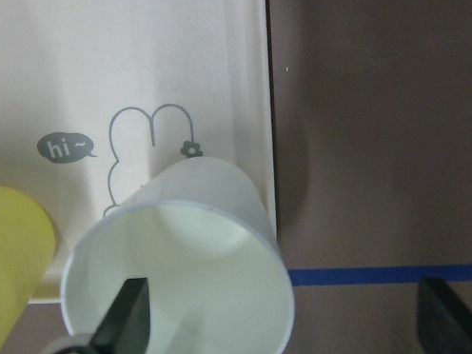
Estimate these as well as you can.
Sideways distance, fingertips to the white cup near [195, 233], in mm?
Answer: About 43mm to the left, I think.
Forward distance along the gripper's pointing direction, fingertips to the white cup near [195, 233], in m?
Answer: 0.07m from the fingertips.
